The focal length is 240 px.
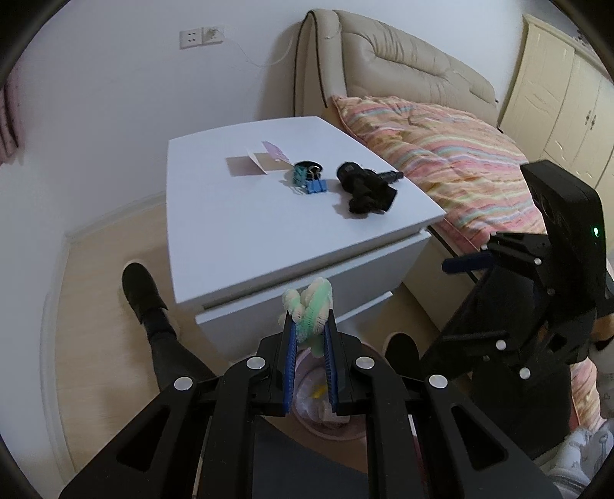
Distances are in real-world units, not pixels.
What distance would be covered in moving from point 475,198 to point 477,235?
0.119 m

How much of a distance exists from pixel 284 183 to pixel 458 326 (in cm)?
35.8

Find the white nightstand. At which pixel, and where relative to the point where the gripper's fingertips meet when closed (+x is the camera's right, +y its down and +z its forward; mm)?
(230, 238), offset (-77, -56, 91)

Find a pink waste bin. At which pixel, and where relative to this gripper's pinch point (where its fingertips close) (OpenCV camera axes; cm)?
(345, 432), offset (8.1, 34.9, 28.9)

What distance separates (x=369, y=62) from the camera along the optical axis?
2.096 feet

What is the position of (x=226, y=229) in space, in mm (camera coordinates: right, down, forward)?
(-85, -31, 229)

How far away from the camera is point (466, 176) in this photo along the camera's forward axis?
51.4 centimetres

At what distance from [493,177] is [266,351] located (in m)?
0.889

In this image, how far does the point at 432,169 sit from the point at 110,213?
4.338 feet

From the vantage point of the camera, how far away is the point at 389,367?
74 mm

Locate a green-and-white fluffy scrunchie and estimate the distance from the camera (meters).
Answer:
[312,307], 0.114 meters

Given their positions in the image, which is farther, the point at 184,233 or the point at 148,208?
the point at 148,208

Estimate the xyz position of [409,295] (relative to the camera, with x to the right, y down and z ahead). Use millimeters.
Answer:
(351, 124, 772)

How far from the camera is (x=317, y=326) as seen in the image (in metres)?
0.109

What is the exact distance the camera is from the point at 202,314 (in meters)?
0.215

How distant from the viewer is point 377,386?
0.215 ft

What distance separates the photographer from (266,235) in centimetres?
22.9

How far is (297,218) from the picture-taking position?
0.248 meters

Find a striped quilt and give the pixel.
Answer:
(441,154)

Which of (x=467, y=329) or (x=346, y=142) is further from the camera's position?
(x=346, y=142)

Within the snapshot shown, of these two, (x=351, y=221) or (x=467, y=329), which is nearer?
(x=351, y=221)
